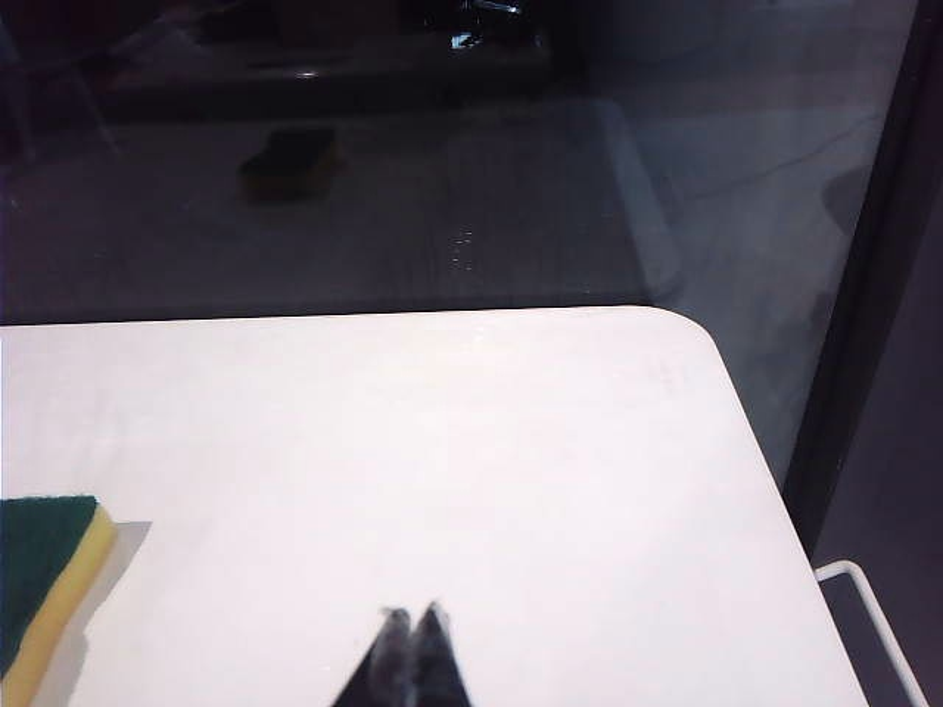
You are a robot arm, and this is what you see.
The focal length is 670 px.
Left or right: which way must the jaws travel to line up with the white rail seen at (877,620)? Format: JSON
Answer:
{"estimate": "right"}
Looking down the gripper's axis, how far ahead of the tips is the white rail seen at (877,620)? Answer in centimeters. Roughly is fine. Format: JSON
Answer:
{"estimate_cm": 13}
